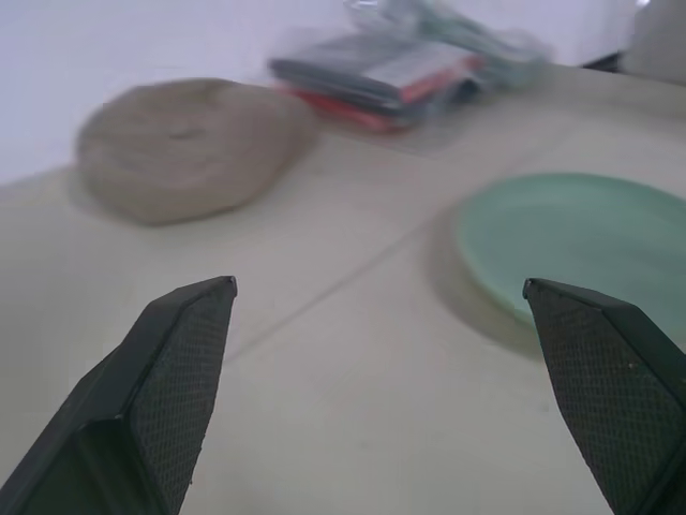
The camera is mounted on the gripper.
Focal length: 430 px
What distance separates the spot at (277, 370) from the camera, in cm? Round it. 26 centimetres
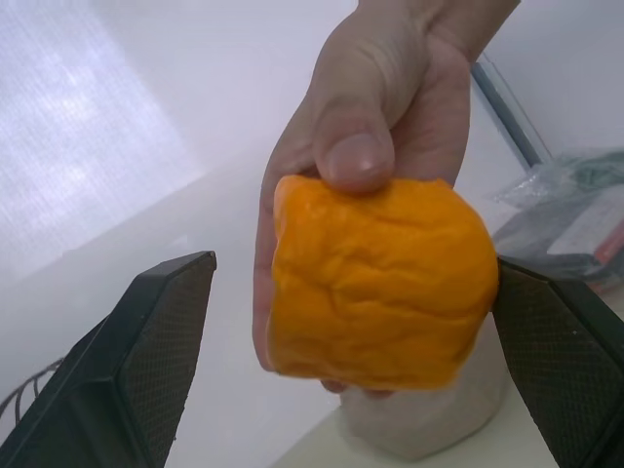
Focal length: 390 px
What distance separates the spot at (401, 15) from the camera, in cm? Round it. 15 centimetres
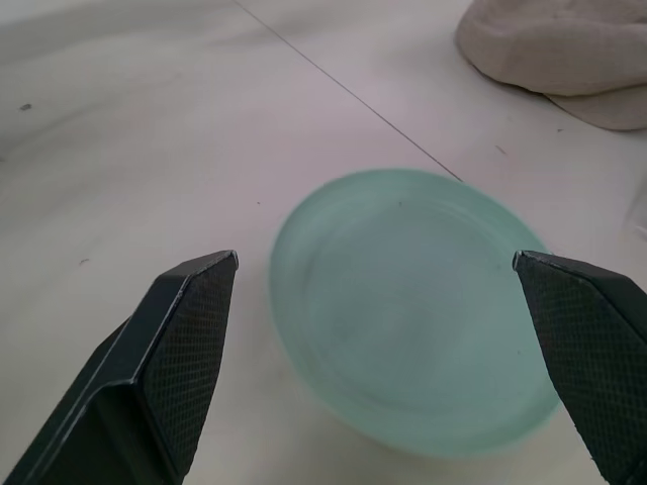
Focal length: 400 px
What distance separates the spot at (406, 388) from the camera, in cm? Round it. 23 centimetres
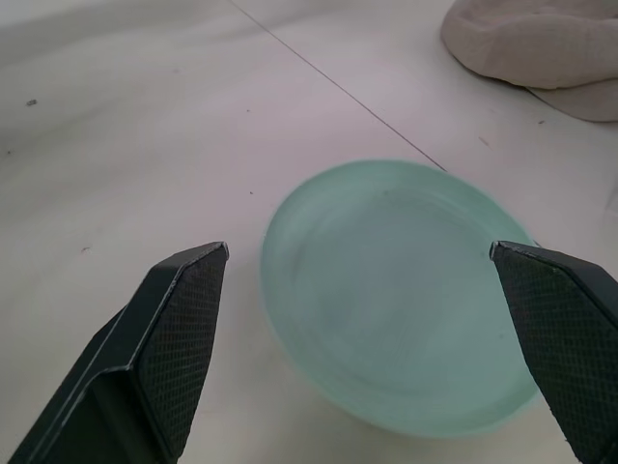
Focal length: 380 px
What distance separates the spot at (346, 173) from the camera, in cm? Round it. 31 centimetres
